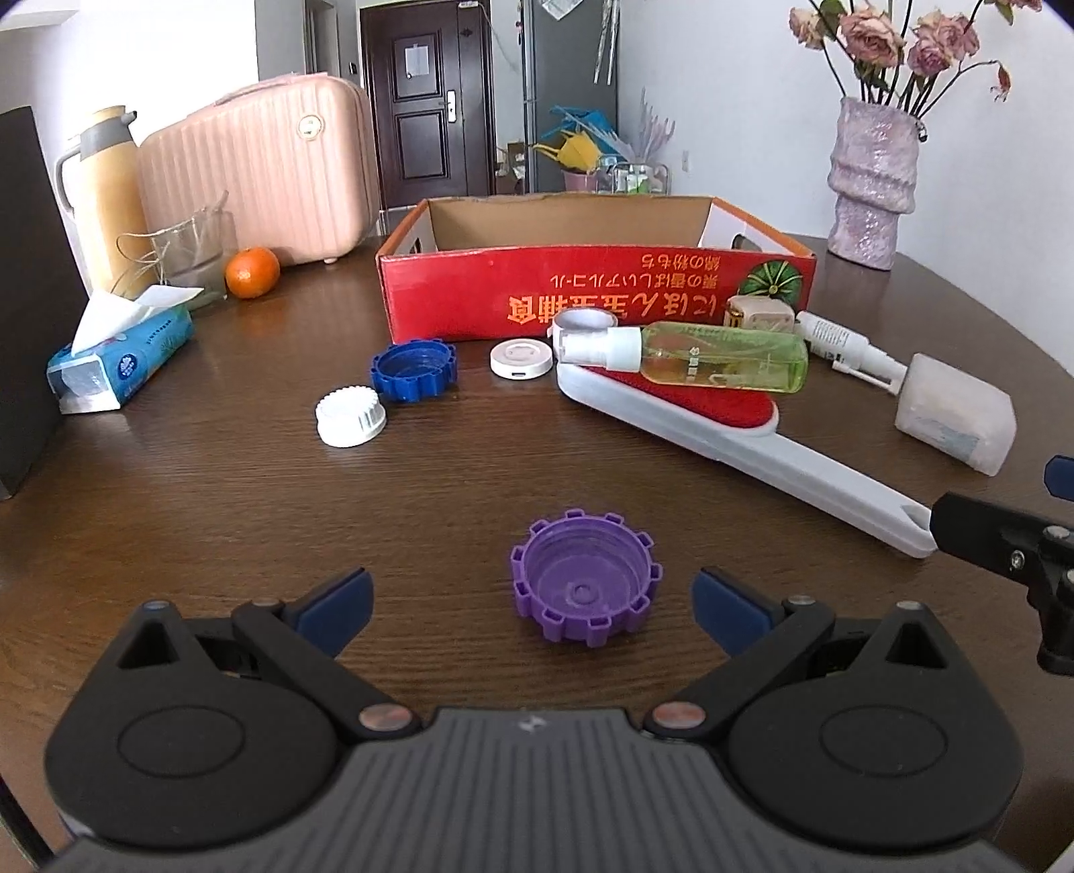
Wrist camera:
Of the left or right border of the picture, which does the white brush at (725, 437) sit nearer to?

right

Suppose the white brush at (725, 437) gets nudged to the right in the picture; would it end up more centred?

no

